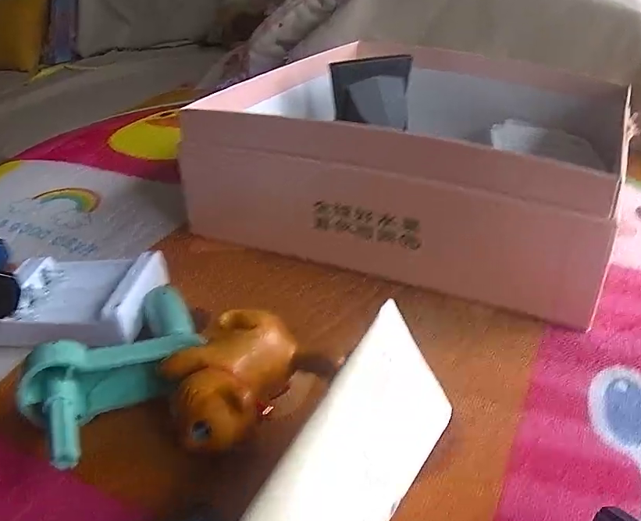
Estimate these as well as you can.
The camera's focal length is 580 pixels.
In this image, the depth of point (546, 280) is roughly 21.6 cm.
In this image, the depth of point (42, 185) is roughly 37.2 cm.
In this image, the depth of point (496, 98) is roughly 37.5 cm.
